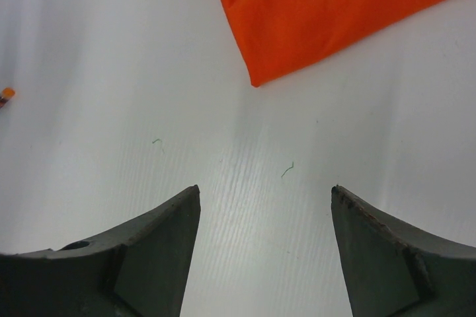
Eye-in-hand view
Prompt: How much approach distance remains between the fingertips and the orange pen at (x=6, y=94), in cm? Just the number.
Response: 19

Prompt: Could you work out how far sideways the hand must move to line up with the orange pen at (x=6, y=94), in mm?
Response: 304 left

